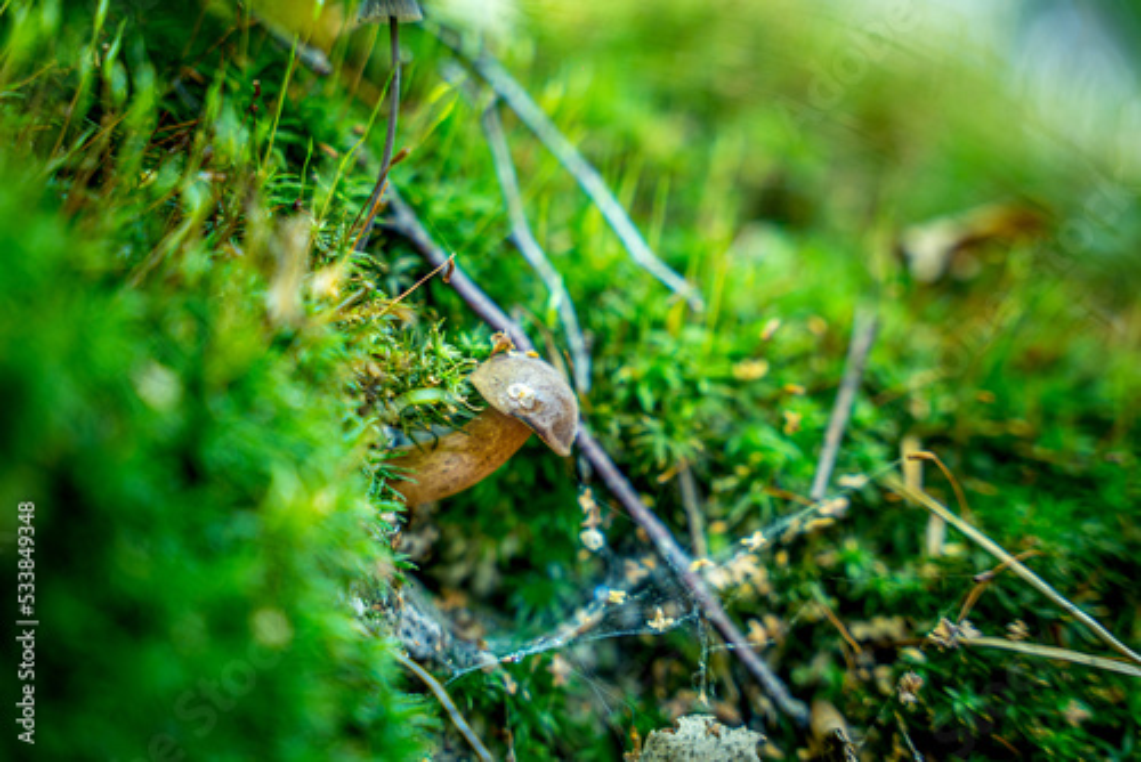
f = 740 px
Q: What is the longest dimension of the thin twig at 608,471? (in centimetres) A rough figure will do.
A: Approx. 14 centimetres
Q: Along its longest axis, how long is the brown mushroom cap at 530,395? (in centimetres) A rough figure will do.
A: Approx. 2 centimetres
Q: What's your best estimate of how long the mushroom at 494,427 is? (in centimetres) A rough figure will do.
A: Approx. 4 centimetres
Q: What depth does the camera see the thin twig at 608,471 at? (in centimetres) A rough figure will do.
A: Approx. 16 centimetres
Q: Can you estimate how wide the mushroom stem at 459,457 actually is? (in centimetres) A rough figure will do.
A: Approx. 1 centimetre
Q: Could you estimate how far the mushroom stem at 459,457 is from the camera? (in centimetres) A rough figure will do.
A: Approx. 14 centimetres
